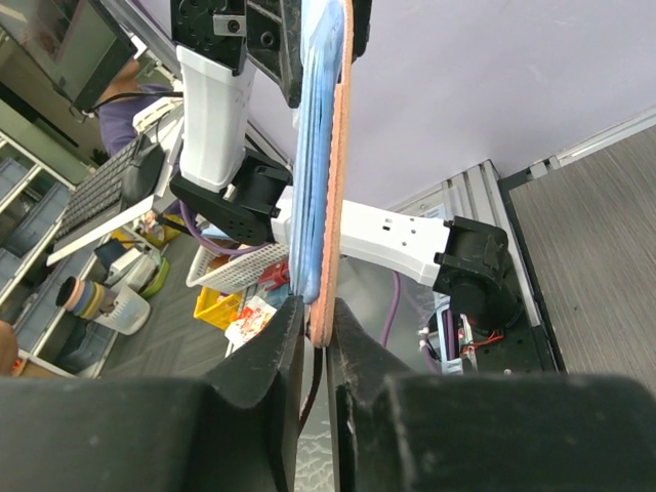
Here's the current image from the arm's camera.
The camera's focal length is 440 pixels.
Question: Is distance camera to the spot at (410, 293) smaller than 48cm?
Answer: no

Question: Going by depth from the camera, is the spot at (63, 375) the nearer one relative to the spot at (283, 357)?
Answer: no

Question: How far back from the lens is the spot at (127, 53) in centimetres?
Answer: roughly 52.3cm

